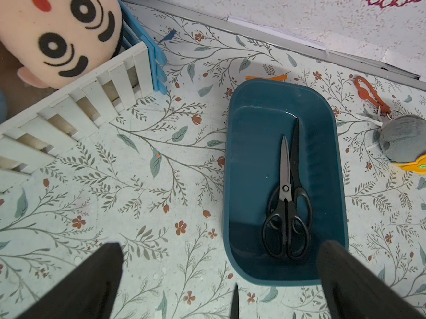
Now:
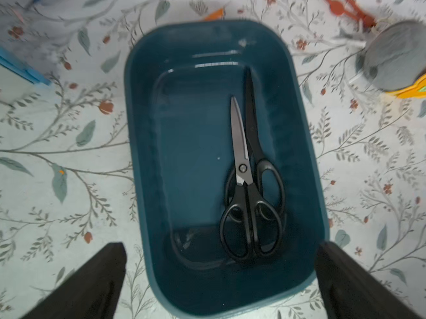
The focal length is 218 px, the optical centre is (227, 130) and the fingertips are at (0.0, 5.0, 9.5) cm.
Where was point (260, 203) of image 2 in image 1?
[295, 218]
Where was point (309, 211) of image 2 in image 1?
[331, 234]
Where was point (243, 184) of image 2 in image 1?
[284, 200]
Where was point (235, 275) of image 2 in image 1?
[267, 266]
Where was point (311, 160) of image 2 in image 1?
[340, 195]
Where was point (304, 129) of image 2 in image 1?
[338, 172]
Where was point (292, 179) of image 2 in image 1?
[320, 207]
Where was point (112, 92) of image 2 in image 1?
[202, 110]
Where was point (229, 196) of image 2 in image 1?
[271, 208]
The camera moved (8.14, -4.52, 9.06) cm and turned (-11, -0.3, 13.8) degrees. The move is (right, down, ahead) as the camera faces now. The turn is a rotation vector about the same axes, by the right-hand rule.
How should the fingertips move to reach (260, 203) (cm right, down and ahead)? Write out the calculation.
Match in image 1: (295, 218)
Lens distortion: small
Corrected for the turn = (295, 218) rotated by (11, 0.3, -13.8) degrees = (306, 155)
Parallax in y = 155 - 203 = -48 px
Pixels from centre = 155 - 130 = 25 px
Depth = (focal length × move down - pixels from centre × move ahead) / parallax = (218 × (-4.52) - 25 × 9.06) / (-48) = (-985.36 - 226.5) / (-48) = -1211.86 / (-48) = 25.2 cm
Right of the camera ≈ 3.8 cm
Down from the camera ≈ 7.9 cm
Offset = (right, down, depth) - fingertips = (3.8, 7.9, 25.2) - (0.0, 5.0, 9.5) = (3.8, 2.9, 15.7) cm
Would closing now pinch that exact spot? no
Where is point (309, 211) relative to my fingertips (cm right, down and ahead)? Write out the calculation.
Match in image 1: (331, 234)
Lens distortion: small, but non-square pixels can throw off triangulation
Depth ≈ 24.0 cm
Right of the camera ≈ 9.0 cm
Down from the camera ≈ 8.4 cm
Offset = (right, down, depth) - fingertips = (9.0, 8.4, 24.0) - (0.0, 5.0, 9.5) = (9.0, 3.4, 14.5) cm
Would closing now pinch that exact spot? no
